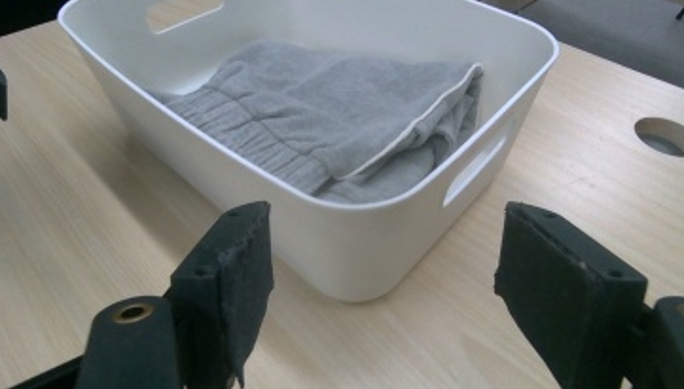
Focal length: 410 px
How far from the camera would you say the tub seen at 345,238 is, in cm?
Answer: About 17.4 cm
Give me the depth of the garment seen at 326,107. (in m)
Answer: About 0.319 m
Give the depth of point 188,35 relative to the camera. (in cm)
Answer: About 35.0 cm
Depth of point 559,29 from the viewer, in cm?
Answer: About 170.3 cm
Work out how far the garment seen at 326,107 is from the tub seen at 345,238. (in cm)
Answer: About 16.9 cm
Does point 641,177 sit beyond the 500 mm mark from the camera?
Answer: No
